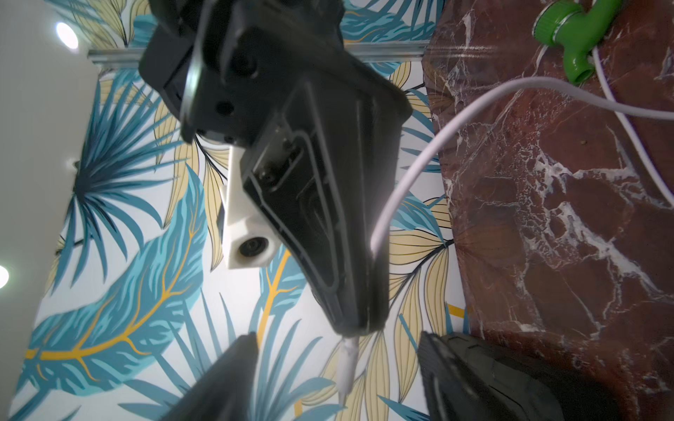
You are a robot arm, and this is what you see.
Is the green tap fitting seen at 565,27 still farther away than 10 cm along the line the tool tip is pointing? Answer yes or no. Yes.
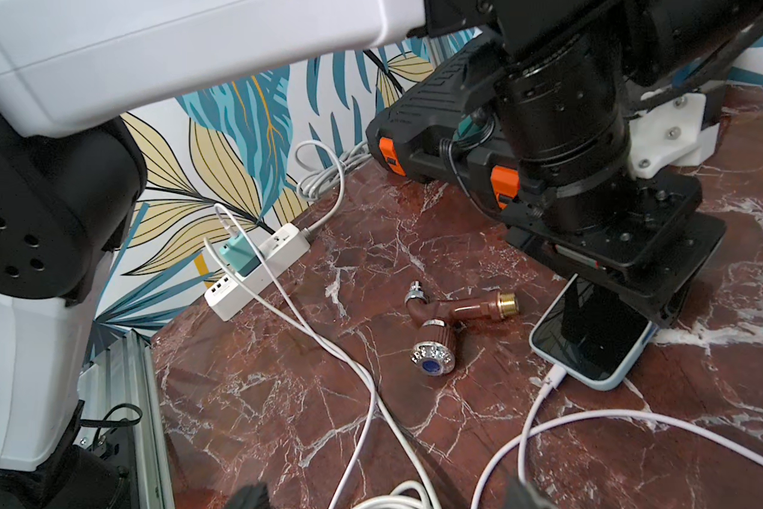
Is the phone seen at 592,334 still farther away than 43 cm along the line the tool tip is pointing? Answer yes or no. No.
